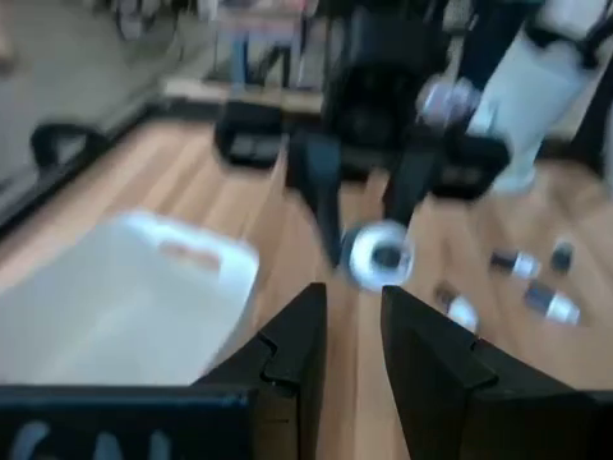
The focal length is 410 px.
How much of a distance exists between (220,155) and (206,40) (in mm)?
5187

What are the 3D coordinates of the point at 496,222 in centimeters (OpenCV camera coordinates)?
(23.6, -0.9, 50.3)

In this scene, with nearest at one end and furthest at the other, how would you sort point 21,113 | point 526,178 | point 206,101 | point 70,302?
point 70,302 < point 526,178 < point 206,101 < point 21,113

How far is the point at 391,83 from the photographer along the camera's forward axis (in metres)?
0.241

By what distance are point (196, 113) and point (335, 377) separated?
54.2 cm

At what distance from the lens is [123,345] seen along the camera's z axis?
1.084 feet

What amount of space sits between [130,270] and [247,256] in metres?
0.118

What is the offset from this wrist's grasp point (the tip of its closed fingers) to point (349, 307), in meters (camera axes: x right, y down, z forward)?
(0.025, 0.051, 0.269)

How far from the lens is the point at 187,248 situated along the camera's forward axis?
33.3cm

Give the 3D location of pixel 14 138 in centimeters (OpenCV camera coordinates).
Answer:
(-182.6, -57.2, 264.7)

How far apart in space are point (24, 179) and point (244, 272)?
2.448m

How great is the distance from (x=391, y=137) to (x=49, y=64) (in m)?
4.492

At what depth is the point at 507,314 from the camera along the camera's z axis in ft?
1.239

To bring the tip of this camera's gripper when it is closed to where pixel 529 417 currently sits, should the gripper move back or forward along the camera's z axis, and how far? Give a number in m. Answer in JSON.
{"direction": "back", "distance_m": 0.063}

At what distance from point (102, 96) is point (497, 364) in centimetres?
376.3

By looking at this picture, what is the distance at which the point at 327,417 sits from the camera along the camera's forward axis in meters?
0.291

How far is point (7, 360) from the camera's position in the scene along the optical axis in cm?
27.9

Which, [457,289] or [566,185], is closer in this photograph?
[457,289]

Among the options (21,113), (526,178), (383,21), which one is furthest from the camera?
(21,113)

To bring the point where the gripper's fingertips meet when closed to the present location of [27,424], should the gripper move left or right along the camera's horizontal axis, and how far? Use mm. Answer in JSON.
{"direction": "left", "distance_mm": 38}

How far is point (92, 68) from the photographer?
379.9cm

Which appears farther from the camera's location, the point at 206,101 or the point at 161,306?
the point at 206,101

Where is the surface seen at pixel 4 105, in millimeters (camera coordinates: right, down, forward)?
(-2170, -896, 3045)

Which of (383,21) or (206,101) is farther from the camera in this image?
(206,101)

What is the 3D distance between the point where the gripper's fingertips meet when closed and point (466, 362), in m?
0.045

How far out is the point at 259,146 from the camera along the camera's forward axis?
0.273 meters

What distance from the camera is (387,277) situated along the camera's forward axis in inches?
7.36
